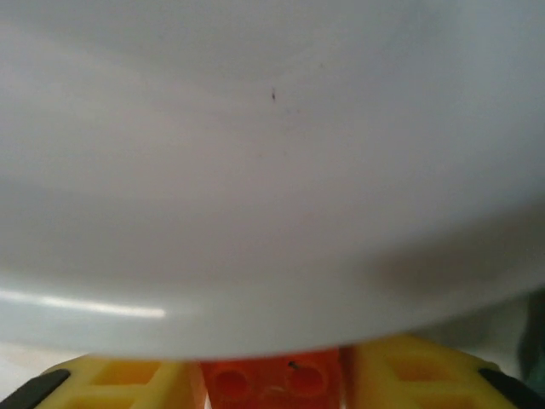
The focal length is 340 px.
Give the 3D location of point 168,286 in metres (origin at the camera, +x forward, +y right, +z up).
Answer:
(0.092, -0.029, -0.022)

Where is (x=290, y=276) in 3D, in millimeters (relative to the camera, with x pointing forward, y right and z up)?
(89, 5, -18)

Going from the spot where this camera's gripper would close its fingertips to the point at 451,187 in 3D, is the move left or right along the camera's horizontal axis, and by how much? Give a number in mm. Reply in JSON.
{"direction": "right", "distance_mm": 43}

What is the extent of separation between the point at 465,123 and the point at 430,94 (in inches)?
0.43

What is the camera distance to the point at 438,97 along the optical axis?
0.076 m

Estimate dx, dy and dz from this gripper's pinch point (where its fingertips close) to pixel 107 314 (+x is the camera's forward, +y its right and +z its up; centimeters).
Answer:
(0.4, -4.9, 0.4)

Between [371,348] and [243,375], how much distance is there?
0.028 m

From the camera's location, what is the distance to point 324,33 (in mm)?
72

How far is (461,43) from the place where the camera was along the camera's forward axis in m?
0.073

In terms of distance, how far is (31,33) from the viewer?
75 mm

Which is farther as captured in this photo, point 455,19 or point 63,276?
point 63,276

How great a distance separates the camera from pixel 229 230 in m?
0.087

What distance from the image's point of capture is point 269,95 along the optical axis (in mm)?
76

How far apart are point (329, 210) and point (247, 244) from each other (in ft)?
0.075

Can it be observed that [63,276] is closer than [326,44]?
No

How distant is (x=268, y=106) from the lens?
0.253 ft

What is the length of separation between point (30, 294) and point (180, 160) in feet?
0.199

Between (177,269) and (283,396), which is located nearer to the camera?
(283,396)

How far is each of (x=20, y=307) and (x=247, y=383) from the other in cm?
7.3

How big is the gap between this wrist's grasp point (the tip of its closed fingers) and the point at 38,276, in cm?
6.8

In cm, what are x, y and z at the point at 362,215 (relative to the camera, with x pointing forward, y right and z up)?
(8.4, 2.3, -0.2)

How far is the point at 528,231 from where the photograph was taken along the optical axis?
0.274 ft

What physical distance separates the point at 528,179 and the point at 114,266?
0.355 ft

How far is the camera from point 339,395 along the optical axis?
0.075m
